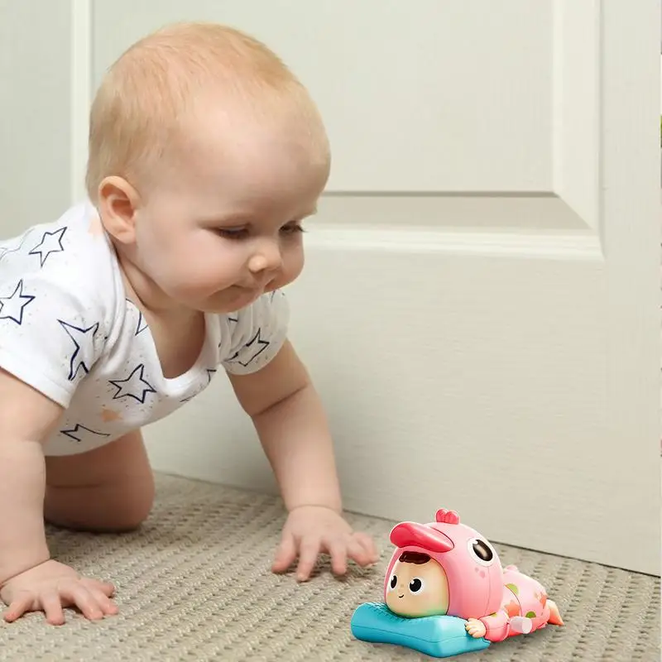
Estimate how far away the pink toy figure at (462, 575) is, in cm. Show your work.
Opposite edges: (387, 568), (563, 621)
Actual size ≈ 9.7 cm
Size in the image = √((563 - 387)² + (621 - 568)²) = 184 px
Focal length ≈ 1760 px
Distance = focal length × actual size / size in the image = 1760 × 9.7 / 184 = 92.8 cm
